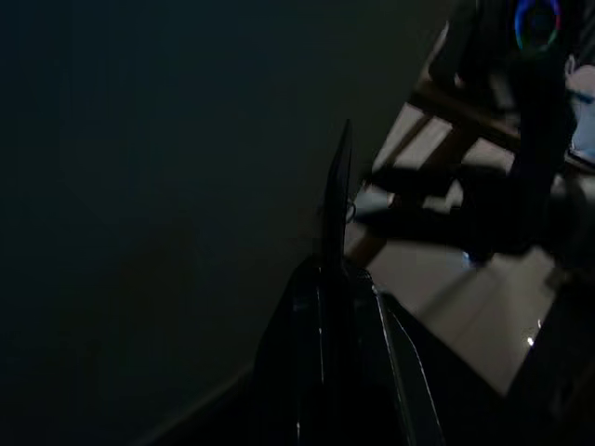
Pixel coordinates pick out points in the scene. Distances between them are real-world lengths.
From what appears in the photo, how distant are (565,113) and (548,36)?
43.0cm

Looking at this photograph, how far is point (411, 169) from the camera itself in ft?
0.948

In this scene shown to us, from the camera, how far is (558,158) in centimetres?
21.0

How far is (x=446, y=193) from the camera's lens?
0.262m

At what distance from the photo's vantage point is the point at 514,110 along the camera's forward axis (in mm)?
213

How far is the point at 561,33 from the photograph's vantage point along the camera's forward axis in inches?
20.31

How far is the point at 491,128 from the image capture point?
0.589 metres

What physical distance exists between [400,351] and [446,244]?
189 millimetres

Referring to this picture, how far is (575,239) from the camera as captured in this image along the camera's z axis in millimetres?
232

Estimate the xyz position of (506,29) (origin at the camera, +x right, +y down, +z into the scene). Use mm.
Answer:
(283, -267, 505)

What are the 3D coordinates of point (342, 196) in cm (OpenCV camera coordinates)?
(1.1, -0.7, 9.7)

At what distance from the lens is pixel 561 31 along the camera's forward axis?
0.515 metres

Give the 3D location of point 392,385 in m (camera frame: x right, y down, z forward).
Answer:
(0.016, 0.028, 0.065)

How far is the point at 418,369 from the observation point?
6.8 centimetres
